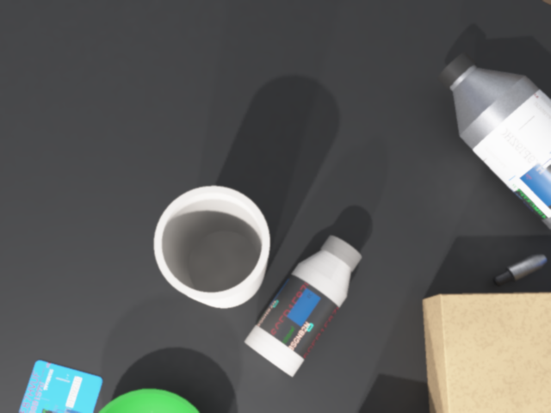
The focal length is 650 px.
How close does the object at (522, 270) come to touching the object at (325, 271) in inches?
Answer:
4 inches
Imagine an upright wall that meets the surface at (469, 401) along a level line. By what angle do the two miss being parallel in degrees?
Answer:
90 degrees
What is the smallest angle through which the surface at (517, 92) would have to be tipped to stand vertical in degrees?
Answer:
81 degrees
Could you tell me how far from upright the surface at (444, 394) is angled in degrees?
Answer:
2 degrees
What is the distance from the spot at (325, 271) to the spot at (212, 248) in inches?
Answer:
4 inches
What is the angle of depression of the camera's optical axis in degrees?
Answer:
78 degrees
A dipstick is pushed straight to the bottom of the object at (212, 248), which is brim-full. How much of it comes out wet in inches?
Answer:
5 inches
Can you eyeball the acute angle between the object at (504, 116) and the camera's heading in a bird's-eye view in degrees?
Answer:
45 degrees
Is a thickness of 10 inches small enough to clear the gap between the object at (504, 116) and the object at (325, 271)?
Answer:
no
